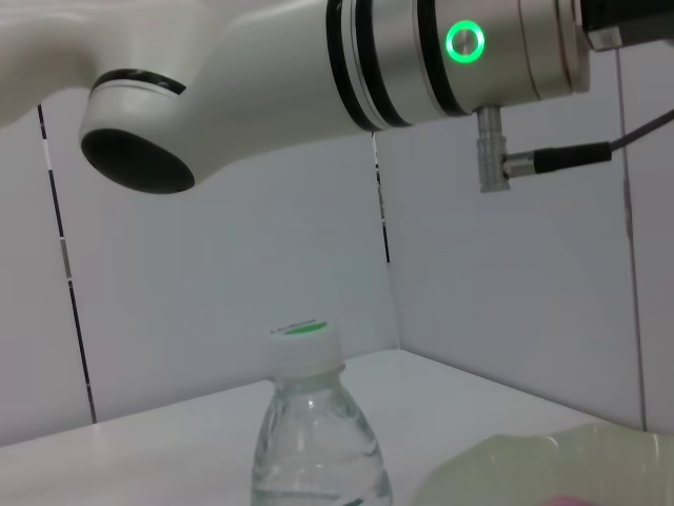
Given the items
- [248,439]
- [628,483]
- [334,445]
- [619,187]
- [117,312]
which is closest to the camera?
[334,445]

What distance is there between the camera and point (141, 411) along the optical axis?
30.50 inches

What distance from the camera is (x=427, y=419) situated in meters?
0.63

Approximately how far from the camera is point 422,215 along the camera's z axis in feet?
2.63

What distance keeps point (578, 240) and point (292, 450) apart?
1.358 ft

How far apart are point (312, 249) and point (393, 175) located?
0.482 feet

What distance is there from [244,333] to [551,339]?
0.39 m

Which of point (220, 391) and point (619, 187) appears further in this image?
point (220, 391)

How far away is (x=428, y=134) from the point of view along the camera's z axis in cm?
76.2

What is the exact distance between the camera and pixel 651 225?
0.51 meters

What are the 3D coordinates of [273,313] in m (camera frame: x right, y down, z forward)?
(-0.093, 0.077, 0.839)

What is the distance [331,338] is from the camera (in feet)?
0.79

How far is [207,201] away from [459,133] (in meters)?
0.32

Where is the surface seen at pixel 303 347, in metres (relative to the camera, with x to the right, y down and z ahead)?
(-0.015, 0.034, 0.236)

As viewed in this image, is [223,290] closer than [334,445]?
No

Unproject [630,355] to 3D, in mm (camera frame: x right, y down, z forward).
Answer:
(242, 85, 544)

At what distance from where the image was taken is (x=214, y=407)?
0.75 meters

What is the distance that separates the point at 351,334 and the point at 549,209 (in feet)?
1.23

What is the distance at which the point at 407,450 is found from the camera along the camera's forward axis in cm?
56.3

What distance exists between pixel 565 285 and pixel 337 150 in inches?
14.77

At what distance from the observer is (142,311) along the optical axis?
76.9cm

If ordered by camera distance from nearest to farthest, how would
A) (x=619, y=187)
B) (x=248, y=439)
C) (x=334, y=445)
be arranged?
(x=334, y=445) < (x=619, y=187) < (x=248, y=439)

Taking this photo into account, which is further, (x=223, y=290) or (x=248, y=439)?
(x=223, y=290)
